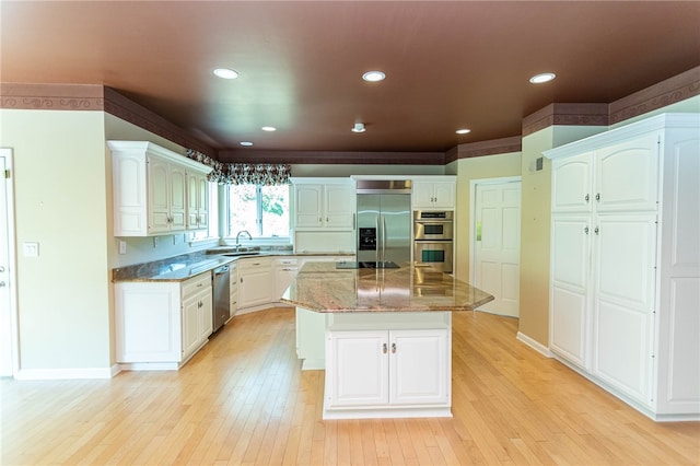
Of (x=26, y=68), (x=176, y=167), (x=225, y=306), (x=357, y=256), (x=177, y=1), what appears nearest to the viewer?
(x=177, y=1)

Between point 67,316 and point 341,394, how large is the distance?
2.55 metres

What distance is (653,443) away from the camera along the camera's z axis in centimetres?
223

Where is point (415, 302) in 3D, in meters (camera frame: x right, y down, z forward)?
(0.43, 0.46, 2.32)

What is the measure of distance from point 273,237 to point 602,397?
5025 mm

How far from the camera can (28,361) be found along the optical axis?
309cm

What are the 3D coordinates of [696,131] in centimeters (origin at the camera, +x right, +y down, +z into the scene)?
(235, -69, 239)

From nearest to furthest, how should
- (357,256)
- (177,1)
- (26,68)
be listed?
(177,1), (26,68), (357,256)

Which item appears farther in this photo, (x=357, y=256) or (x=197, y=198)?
(x=357, y=256)

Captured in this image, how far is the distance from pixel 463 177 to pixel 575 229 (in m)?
2.53

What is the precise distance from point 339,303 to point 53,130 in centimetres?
293

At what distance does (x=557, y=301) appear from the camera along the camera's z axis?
11.5 ft

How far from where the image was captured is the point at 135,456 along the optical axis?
6.92ft

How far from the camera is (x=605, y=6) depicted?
6.24 feet

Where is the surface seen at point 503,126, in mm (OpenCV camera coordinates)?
(1951, -1354, 4465)

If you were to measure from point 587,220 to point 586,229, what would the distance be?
78 millimetres

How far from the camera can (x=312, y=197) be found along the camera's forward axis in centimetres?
587

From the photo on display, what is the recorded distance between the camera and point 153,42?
2266 mm

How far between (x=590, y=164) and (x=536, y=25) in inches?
58.9

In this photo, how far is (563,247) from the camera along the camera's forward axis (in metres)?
3.39

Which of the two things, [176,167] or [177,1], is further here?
[176,167]

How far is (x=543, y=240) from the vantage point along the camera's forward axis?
12.3ft

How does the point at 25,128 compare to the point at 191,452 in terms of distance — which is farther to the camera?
the point at 25,128
